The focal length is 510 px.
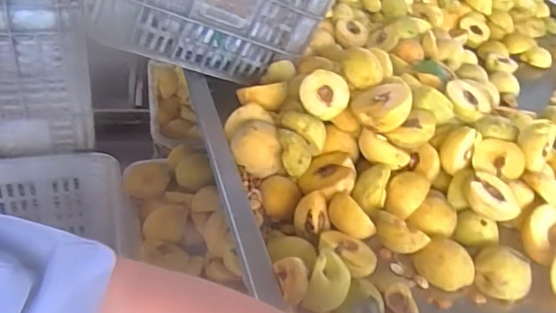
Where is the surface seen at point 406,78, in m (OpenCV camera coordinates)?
(0.194, -0.118, 0.772)

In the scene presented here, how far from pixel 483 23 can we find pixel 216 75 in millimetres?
709

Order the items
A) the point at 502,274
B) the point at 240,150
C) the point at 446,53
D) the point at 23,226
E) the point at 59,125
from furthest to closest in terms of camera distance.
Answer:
1. the point at 446,53
2. the point at 59,125
3. the point at 240,150
4. the point at 502,274
5. the point at 23,226

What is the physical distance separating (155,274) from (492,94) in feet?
2.644

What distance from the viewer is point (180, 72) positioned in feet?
3.473

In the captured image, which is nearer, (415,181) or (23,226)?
(23,226)

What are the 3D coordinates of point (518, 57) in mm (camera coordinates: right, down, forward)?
(538, -222, 1144)

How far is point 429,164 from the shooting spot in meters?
0.678

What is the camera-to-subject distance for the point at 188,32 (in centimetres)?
78.5

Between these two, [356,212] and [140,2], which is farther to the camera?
[140,2]

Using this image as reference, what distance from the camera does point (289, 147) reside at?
63.8 cm

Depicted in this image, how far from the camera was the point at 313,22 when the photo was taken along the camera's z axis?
0.824 meters

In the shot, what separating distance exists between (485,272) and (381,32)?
0.591m

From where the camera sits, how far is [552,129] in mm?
691

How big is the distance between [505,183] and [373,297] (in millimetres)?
273

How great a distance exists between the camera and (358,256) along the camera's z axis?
0.564 meters

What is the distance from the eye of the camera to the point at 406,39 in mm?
1046

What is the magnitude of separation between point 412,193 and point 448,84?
7.91 inches

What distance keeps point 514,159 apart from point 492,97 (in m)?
0.310

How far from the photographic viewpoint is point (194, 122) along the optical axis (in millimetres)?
1023

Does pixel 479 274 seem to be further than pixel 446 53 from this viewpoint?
No

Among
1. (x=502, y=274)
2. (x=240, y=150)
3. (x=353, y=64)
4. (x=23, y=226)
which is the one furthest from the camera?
(x=353, y=64)

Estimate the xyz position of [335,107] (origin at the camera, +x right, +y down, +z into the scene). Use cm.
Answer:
(7.7, -6.5, 68.3)
